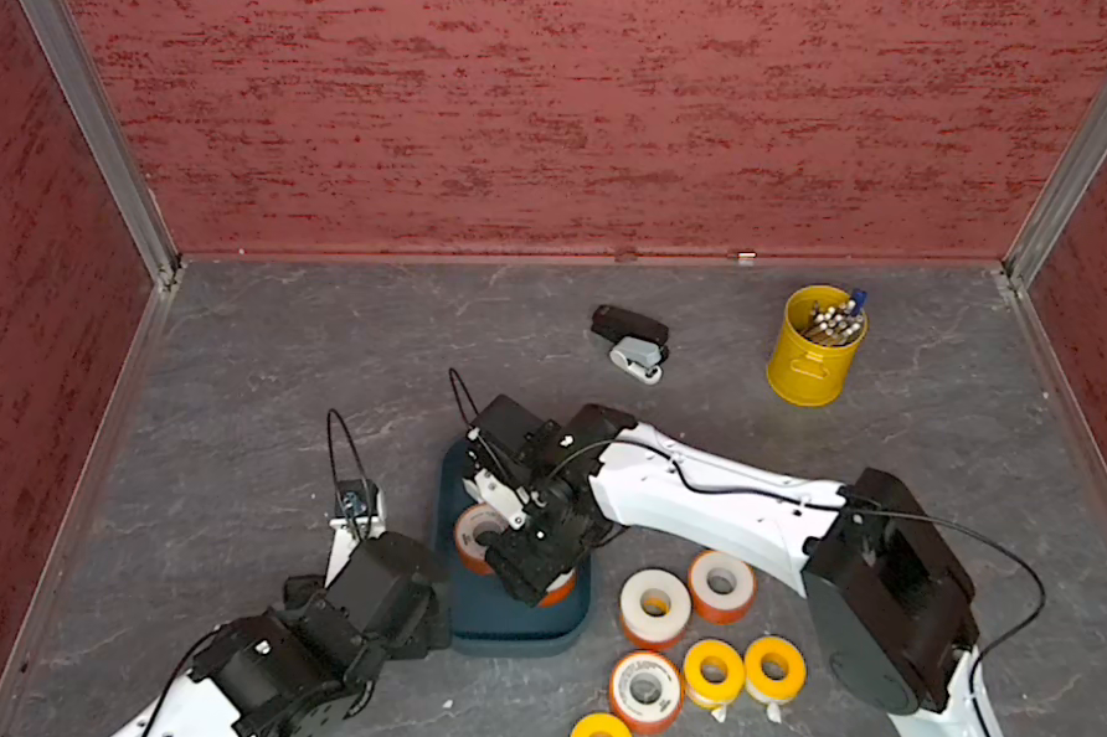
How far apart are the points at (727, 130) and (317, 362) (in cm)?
58.4
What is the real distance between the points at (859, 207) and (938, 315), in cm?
17.6
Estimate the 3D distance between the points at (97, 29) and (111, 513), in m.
0.539
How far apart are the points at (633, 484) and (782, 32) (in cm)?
60.8
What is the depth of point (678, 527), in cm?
62.7
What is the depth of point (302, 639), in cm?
61.2
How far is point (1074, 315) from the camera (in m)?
1.170
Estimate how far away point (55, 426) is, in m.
1.024
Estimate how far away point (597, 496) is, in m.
0.656
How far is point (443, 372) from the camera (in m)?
1.116
